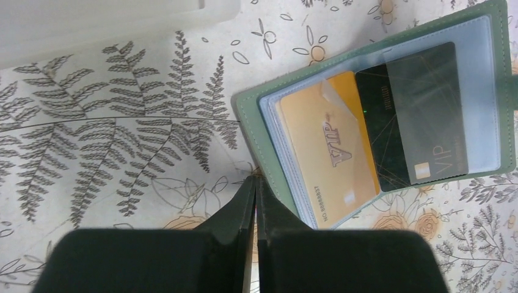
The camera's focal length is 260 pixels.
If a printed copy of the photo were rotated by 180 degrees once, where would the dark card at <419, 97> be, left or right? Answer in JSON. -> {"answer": "left"}
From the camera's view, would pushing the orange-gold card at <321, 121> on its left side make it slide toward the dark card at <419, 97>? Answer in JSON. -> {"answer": "yes"}
